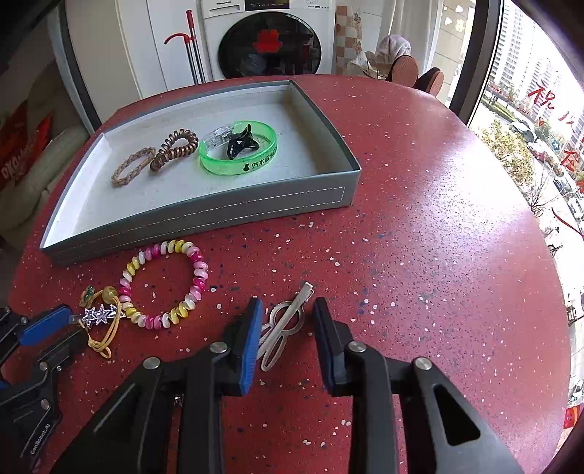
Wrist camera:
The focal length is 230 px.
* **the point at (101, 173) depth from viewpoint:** 8.1 inches
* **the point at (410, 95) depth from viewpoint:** 12.6 inches
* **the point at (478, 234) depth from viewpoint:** 6.1 inches
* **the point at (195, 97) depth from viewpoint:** 9.1 inches
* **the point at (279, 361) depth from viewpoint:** 4.5 inches
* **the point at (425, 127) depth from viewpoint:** 9.8 inches
